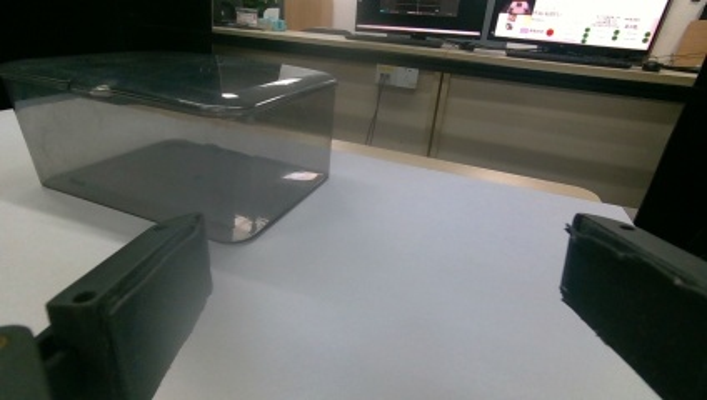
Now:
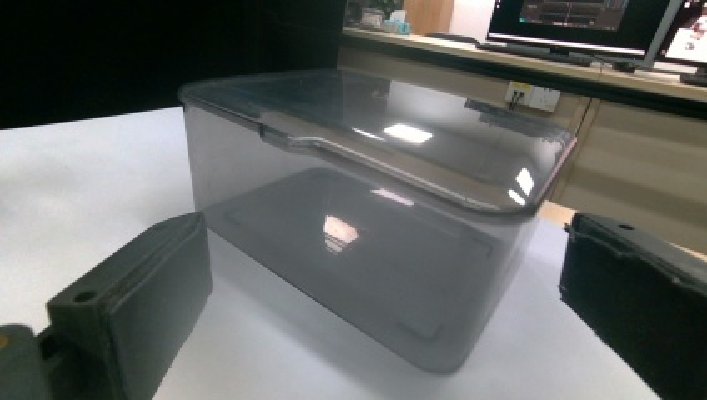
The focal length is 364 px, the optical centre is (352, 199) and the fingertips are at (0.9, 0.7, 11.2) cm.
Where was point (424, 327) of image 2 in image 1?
[224, 219]
